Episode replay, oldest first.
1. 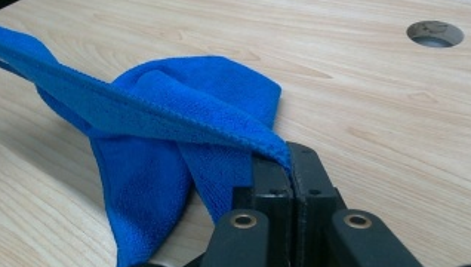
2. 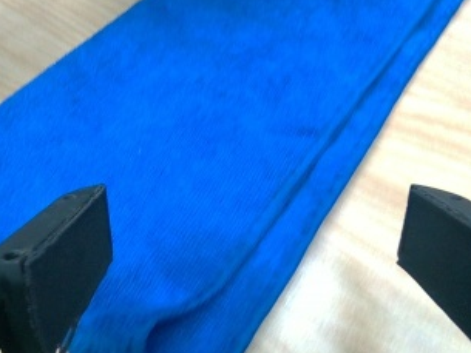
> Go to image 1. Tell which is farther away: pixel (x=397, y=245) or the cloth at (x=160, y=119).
The cloth at (x=160, y=119)
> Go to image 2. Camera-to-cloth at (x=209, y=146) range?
15.4cm
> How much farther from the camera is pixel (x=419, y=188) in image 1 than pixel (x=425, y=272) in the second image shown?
10.5cm
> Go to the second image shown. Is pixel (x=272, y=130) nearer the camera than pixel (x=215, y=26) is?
Yes
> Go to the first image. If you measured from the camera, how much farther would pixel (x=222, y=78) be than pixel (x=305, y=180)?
16.9cm
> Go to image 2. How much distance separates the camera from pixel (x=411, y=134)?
15.4cm
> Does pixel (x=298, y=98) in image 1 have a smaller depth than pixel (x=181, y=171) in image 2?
No
